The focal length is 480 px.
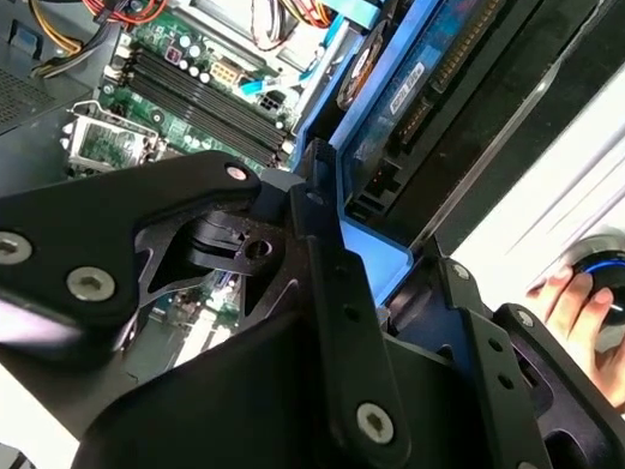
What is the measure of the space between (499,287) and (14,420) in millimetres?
448

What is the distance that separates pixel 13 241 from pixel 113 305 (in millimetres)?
17

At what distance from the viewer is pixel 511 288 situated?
1.485 ft

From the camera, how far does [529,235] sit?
42.1 cm

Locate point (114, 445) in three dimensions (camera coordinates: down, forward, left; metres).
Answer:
(0.024, 0.055, 0.022)

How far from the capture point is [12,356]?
6.5 centimetres

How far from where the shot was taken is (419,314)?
0.396ft

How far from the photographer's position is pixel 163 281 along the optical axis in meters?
0.101

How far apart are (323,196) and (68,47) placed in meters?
0.306

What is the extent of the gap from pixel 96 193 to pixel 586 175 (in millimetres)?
403

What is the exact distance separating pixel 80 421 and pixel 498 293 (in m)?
0.449

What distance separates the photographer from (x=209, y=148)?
402 millimetres

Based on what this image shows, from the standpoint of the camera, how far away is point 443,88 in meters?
0.124

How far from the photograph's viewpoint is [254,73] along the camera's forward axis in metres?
0.363

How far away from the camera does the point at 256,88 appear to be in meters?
0.322

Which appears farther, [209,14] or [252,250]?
[209,14]

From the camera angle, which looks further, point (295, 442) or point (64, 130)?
point (64, 130)

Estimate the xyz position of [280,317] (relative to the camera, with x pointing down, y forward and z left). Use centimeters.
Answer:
(1.5, 8.5, 0.6)

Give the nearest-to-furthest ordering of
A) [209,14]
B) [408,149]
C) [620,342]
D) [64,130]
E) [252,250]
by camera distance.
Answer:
[252,250], [408,149], [209,14], [64,130], [620,342]

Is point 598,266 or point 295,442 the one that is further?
point 598,266

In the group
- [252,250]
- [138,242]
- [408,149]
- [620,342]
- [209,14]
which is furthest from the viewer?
[620,342]

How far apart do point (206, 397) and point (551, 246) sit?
1.402ft

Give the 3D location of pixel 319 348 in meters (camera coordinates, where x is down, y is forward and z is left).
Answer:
(0.017, 0.073, -0.001)
